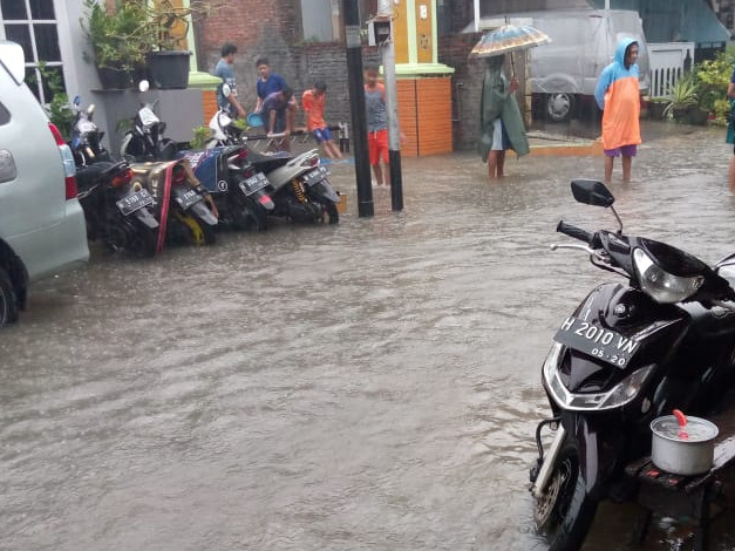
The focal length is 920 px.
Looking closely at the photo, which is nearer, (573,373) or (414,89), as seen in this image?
(573,373)

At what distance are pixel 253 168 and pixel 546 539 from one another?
22.3ft

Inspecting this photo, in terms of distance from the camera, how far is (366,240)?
8924 mm

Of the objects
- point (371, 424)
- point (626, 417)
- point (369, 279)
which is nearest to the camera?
point (626, 417)

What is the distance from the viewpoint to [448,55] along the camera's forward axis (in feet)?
55.6

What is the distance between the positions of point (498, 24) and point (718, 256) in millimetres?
12431

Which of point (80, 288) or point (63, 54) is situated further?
point (63, 54)

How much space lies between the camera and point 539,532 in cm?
338

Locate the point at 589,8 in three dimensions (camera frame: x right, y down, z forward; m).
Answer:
(4.76, -5.74, 19.35)

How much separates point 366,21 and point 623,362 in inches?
313

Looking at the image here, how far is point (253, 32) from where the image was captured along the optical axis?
726 inches

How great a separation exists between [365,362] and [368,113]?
7502mm

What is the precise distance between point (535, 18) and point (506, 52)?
7.82 meters

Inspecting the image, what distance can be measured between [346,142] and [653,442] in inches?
548

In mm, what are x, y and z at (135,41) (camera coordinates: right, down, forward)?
(-2648, -2687, 10821)

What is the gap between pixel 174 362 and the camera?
18.6ft

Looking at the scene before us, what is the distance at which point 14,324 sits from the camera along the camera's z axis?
6557mm

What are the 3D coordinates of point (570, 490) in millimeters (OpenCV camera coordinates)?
(721, 766, 3202)

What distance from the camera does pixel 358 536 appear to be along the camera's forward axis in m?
3.50

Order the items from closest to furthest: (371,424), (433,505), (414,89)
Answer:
(433,505) < (371,424) < (414,89)

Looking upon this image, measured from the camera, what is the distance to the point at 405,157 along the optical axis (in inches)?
628

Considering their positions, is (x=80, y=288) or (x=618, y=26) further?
(x=618, y=26)

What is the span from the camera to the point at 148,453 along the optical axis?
4.39 meters
